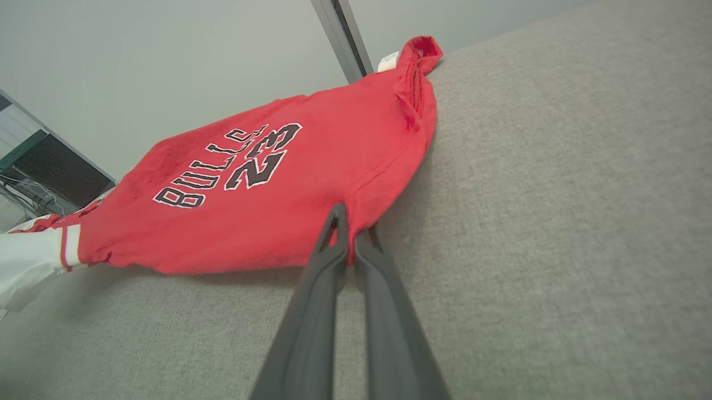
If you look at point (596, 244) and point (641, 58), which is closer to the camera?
point (596, 244)

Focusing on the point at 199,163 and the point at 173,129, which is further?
the point at 173,129

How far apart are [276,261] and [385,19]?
1.854 feet

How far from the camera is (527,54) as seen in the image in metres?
0.235

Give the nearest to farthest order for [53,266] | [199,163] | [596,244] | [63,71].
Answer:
[596,244]
[53,266]
[199,163]
[63,71]

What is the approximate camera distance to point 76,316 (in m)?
0.241

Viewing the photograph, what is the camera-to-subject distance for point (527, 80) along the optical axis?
20.8 cm

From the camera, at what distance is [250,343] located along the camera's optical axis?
150mm

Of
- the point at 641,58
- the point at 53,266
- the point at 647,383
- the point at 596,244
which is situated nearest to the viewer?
the point at 647,383

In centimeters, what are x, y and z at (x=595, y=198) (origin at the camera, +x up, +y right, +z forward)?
(-0.1, 11.5, 12.7)

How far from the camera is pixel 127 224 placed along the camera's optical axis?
0.247 metres

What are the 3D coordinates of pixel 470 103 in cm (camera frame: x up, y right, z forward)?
(7.4, 9.1, 21.5)

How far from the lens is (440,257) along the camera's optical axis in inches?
5.43

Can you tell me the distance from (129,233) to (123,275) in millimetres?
49

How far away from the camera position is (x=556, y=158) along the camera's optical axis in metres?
0.149

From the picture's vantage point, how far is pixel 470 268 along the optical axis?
129mm

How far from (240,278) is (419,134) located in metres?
0.151

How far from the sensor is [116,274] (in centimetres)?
25.6

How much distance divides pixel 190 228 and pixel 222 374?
0.385 feet

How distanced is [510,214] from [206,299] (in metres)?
0.198

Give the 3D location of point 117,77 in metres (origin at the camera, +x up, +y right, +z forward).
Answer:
(0.314, -0.624, 0.686)

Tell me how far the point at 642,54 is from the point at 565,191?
0.144m

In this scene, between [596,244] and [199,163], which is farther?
[199,163]
